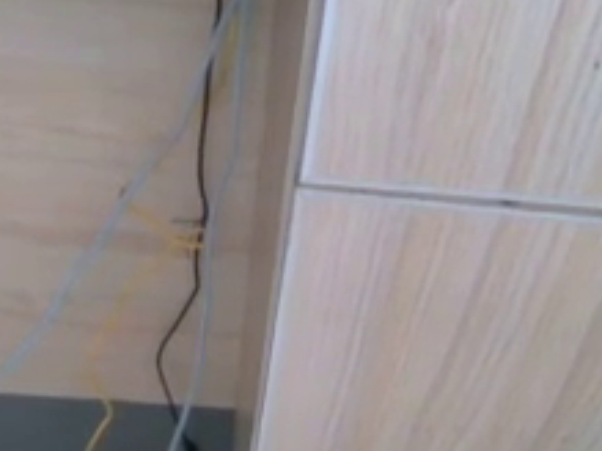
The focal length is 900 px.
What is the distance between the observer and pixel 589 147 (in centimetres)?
39.6

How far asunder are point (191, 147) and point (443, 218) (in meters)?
0.486

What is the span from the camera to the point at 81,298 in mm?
1018

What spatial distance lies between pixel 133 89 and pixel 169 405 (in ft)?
1.554

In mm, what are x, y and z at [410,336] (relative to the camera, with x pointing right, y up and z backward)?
(57, -60, -469)

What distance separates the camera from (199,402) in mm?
1134

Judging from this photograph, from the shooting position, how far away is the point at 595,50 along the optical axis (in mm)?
369

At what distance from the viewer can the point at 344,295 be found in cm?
45.3

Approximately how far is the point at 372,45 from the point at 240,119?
1.572 feet

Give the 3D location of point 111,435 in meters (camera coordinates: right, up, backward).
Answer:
(-0.246, -0.272, -1.111)

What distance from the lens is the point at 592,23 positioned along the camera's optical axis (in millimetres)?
362

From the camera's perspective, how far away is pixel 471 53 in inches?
14.62

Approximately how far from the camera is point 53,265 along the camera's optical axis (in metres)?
0.989

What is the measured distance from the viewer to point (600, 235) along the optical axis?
16.67 inches

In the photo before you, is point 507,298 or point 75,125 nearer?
point 507,298

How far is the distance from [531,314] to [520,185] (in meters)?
0.081

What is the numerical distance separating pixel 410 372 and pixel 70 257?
1.927 ft

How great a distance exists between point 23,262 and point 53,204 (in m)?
0.100

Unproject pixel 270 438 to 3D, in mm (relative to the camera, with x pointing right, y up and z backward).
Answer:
(-19, -129, -524)
